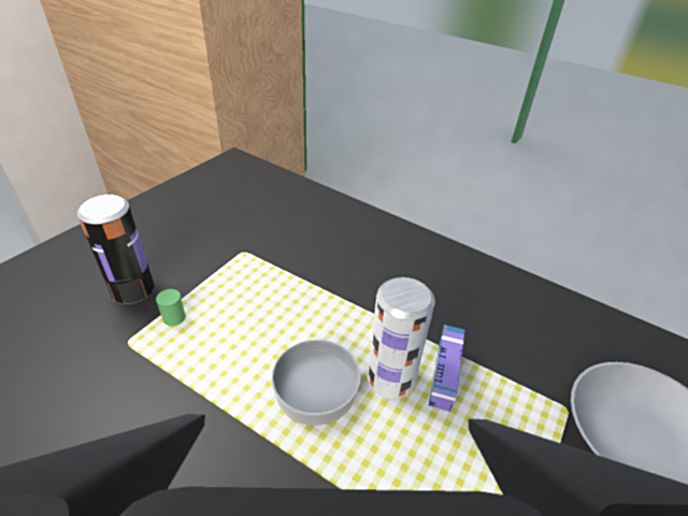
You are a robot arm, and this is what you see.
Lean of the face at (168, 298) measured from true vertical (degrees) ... 89
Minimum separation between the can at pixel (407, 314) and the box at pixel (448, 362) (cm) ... 1.8
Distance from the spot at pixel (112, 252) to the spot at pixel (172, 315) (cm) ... 9.8
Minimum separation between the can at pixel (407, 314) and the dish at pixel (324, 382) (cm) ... 1.0
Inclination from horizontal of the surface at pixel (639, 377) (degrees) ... 45
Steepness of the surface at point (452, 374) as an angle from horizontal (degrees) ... 0
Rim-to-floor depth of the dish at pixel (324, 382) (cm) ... 2.0
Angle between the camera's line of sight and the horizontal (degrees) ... 41
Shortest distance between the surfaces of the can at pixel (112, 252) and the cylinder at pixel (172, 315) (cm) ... 4.0
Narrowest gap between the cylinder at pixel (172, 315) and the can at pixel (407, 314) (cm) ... 23.2
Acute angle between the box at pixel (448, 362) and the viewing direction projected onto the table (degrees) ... 15
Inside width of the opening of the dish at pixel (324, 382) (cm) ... 8.9
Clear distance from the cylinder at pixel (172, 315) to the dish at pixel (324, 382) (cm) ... 14.1
